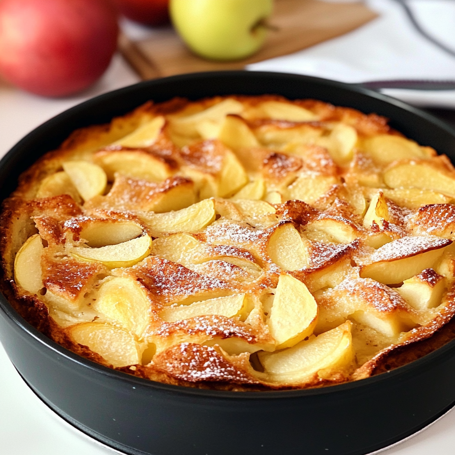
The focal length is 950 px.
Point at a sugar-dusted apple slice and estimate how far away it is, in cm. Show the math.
Location: (311, 357)
Edge pixels: (265, 373), (351, 343)
Span in pixels = √((351 − 265)² + (373 − 343)²) = 91 px
Real span ≈ 4.8 cm
Distance = focal length × real span ÷ span in pixels = 950 × 4.8 ÷ 91 = 50.1 cm
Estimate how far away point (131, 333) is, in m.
0.518
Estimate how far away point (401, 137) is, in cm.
68.8
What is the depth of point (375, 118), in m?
0.700
